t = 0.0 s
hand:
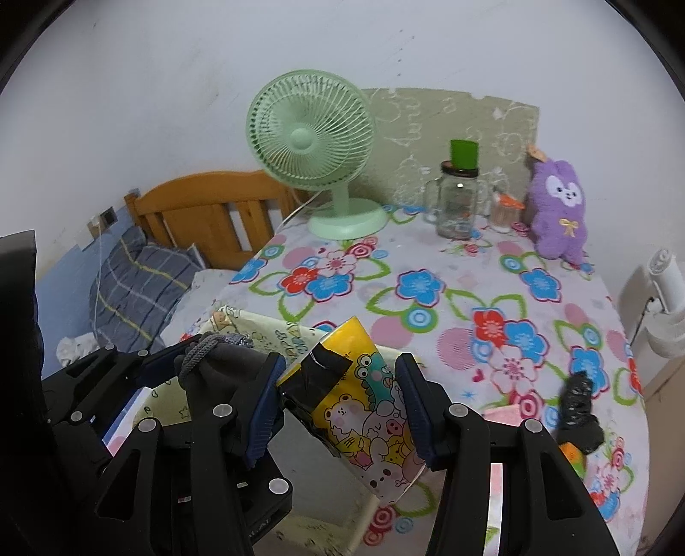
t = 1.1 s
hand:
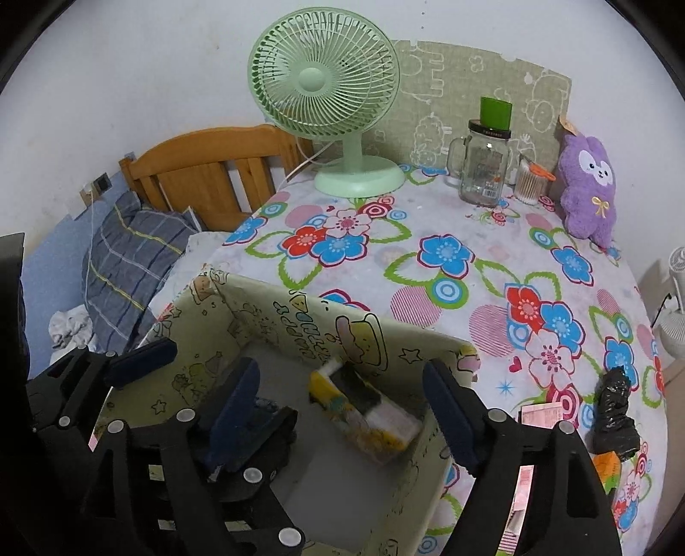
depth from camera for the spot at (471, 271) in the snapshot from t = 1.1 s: 28.6 cm
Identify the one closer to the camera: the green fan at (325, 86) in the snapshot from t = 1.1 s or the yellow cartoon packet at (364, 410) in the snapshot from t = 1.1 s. the yellow cartoon packet
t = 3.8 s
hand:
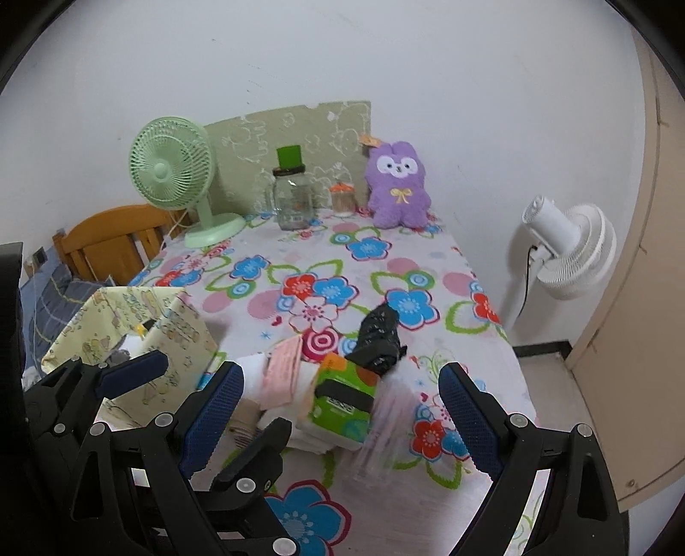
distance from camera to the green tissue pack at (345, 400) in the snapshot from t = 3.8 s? 18.9 cm
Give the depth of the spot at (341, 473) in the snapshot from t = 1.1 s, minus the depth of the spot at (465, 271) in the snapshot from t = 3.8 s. -24.2 cm
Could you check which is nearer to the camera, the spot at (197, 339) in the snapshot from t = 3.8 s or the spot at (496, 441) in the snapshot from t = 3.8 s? the spot at (496, 441) in the snapshot from t = 3.8 s
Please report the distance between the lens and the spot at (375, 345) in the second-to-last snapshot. 14.8 cm
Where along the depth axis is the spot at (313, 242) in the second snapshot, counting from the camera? 34.8 cm
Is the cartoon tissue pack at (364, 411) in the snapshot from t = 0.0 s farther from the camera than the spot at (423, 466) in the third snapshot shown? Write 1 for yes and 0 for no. 0
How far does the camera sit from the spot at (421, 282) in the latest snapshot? 38.2 cm
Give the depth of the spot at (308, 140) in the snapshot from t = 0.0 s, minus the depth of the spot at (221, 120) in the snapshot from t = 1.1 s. -21.1 cm
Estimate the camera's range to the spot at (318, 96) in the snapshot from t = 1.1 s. 26.8 cm
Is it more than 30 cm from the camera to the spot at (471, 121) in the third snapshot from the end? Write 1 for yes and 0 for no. 1
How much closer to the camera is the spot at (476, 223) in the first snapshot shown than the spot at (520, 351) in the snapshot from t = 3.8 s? 50.4 cm
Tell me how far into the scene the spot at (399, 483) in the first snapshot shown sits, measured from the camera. 8.3 cm
